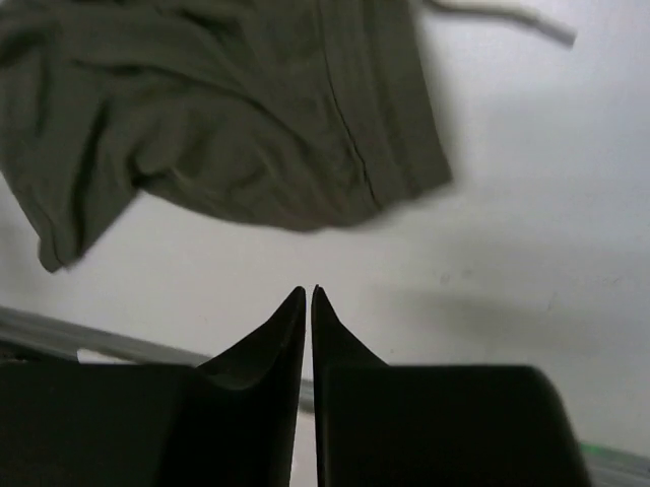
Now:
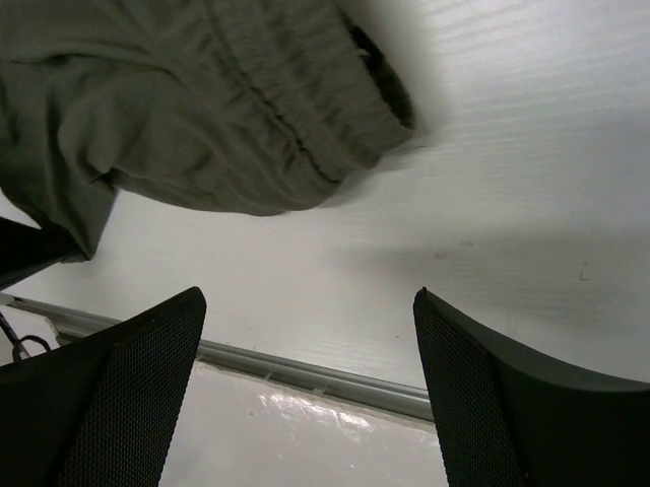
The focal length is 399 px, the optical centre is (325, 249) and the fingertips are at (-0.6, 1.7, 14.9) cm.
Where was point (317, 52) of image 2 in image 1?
[405, 110]
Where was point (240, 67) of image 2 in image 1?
[339, 108]
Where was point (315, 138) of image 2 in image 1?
[379, 171]
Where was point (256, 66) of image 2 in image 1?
[352, 110]
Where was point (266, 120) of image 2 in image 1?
[347, 151]
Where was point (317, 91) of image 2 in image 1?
[395, 137]
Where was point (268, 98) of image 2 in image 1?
[352, 135]
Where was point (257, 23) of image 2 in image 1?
[364, 81]
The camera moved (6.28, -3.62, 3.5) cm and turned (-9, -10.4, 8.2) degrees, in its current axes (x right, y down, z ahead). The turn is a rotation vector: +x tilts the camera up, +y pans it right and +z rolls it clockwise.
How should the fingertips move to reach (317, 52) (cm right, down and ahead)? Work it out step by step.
Match in image 1: (405, 110)
Lens distortion: small
Without the rotation = (405, 110) rotated by (9, 10.4, -8.2) degrees = (465, 8)
Disparity in x = 465 − 317 = 148 px
Pixels from centre = 465 − 325 = 140 px
Depth = (focal length × move right − pixels from centre × move ahead) / disparity = (399 × 6.28 − 140 × 3.5) / 148 = (2505.72 − 490) / 148 = 2015.72 / 148 = 13.6 cm
Right of the camera = (x − centre x) × depth / focal length = (317 − 325) × 13.6 / 399 = -0.3 cm
Down from the camera = (y − centre y) × depth / focal length = (52 − 249) × 13.6 / 399 = -6.7 cm
Offset = (right, down, depth) − fingertips = (-0.3, -6.7, 13.6) − (-0.6, 1.7, 14.9) = (0.3, -8.4, -1.3) cm
Between the fingers? no
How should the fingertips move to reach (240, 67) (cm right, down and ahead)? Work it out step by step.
Match in image 1: (339, 108)
Lens distortion: small
Without the rotation = (339, 108) rotated by (9, 10.4, -8.2) degrees = (389, 23)
Disparity in x = 389 − 240 = 149 px
Pixels from centre = 389 − 325 = 64 px
Depth = (focal length × move right − pixels from centre × move ahead) / disparity = (399 × 6.28 − 64 × 3.5) / 149 = (2505.72 − 224) / 149 = 2281.72 / 149 = 15.3 cm
Right of the camera = (x − centre x) × depth / focal length = (240 − 325) × 15.3 / 399 = -3.3 cm
Down from the camera = (y − centre y) × depth / focal length = (67 − 249) × 15.3 / 399 = -7.0 cm
Offset = (right, down, depth) − fingertips = (-3.3, -7.0, 15.3) − (-0.6, 1.7, 14.9) = (-2.7, -8.7, 0.4) cm
Between the fingers? no
